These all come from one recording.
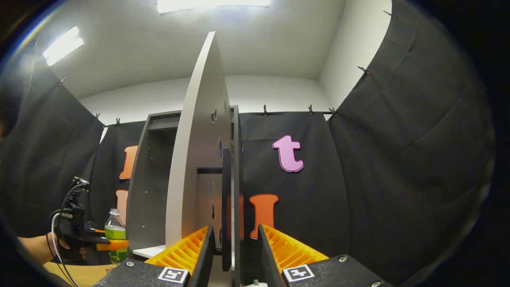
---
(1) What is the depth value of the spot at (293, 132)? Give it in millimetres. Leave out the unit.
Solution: 1214
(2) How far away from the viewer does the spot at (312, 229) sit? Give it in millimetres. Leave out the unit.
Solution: 791
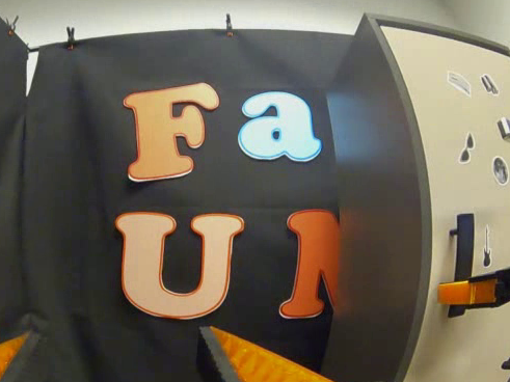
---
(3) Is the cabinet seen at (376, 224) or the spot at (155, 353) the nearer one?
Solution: cabinet seen at (376, 224)
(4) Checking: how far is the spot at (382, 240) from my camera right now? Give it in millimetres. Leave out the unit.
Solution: 540
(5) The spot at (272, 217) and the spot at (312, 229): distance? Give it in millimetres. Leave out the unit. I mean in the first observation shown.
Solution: 249
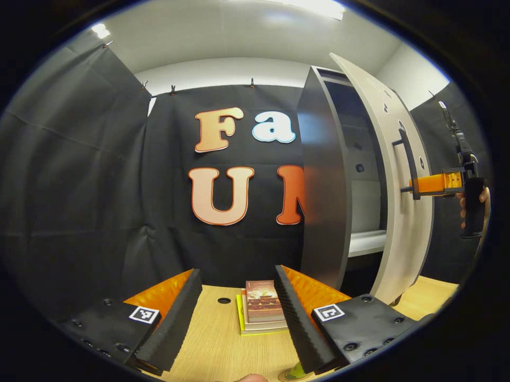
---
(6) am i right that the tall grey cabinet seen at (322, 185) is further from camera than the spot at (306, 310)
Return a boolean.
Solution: true
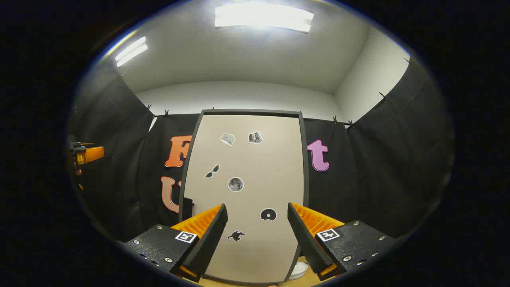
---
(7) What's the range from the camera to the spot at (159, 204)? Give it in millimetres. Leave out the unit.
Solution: 617
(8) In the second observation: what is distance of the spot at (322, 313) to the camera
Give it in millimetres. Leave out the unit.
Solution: 786
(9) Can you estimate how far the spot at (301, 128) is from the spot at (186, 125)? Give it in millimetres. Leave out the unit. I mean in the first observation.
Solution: 1152
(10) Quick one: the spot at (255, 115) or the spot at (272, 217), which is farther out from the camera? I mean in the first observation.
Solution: spot at (255, 115)
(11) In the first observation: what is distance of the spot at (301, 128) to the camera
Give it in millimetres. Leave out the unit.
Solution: 1227
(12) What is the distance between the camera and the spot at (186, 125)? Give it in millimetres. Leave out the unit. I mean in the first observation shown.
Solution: 157
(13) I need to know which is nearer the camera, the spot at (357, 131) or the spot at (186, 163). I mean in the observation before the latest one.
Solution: spot at (357, 131)
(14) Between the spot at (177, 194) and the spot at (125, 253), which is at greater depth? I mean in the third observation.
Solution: spot at (177, 194)
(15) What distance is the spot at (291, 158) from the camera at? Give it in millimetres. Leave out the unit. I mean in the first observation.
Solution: 1082
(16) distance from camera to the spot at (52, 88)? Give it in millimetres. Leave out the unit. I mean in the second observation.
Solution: 825
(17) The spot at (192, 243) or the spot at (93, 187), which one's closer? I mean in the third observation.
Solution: spot at (93, 187)
